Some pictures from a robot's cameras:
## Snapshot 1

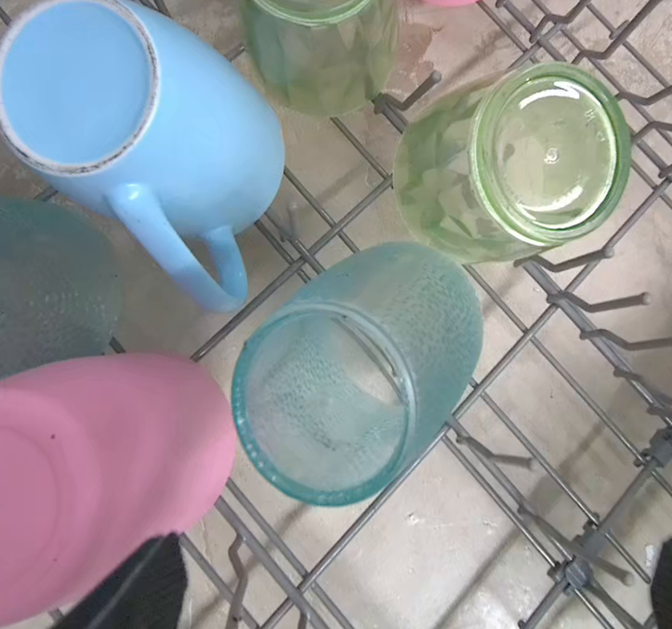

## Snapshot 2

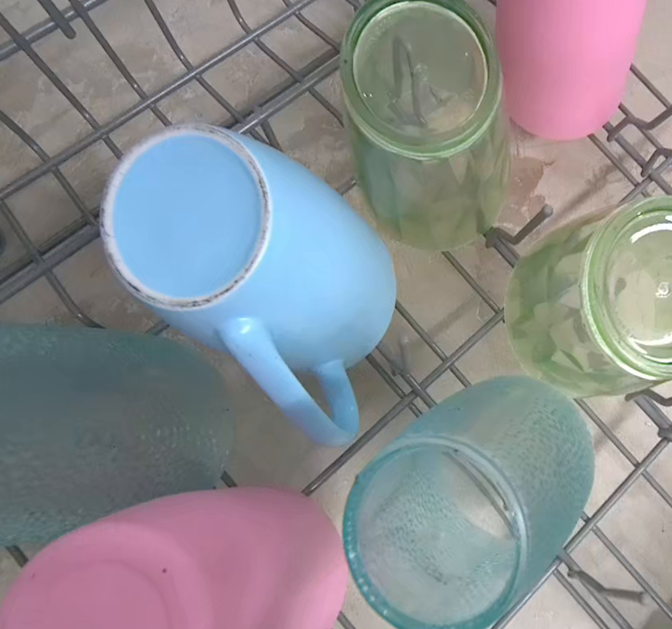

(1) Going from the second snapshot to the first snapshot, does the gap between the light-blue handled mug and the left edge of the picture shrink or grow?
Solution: Shrink.
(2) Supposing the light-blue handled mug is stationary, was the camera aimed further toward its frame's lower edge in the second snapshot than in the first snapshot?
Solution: No.
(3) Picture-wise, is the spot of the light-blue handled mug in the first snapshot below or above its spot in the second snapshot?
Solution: Above.
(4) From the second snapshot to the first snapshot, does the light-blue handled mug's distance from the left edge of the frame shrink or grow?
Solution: Shrink.
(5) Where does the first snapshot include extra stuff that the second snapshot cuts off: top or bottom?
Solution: Bottom.
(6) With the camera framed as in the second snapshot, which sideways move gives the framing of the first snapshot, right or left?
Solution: Right.
